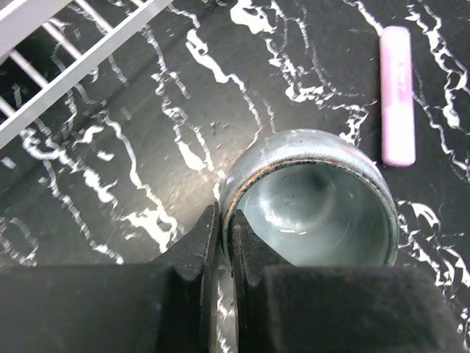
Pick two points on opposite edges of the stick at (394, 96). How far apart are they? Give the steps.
True span ≈ 2.3 cm
Opposite edges: (381, 96), (412, 96)
Apparent span = 412 - 381 = 31 px
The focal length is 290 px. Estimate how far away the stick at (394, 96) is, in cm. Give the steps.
Distance from the camera = focal length × true span / apparent span = 290 × 2.3 / 31 = 21.5 cm
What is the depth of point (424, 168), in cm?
23.9
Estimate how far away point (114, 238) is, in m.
0.209
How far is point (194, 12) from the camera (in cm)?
23.7
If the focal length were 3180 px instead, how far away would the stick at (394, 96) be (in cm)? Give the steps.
Distance from the camera = focal length × true span / apparent span = 3180 × 2.3 / 31 = 235.9 cm
